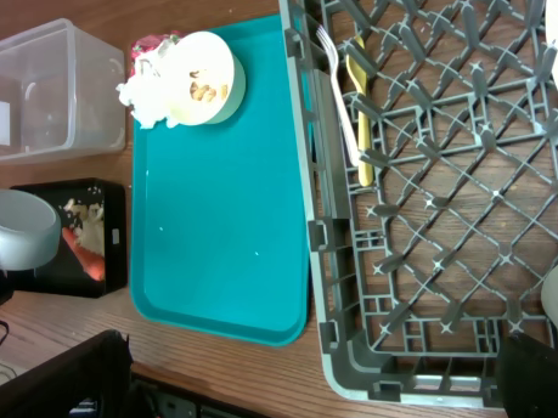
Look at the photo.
Relative to the camera, pixel (x=344, y=72) sits at a depth of 433 mm.
The picture puts pixel (x=362, y=100) at a depth of 394 mm.
In terms of distance to the camera, between pixel (x=272, y=395) and pixel (x=409, y=323) the larger belongs to pixel (x=272, y=395).
Relative to the camera, pixel (x=288, y=212) sits at a depth of 494 mm.
Looking through the camera, pixel (x=178, y=156) is about 591 mm away.
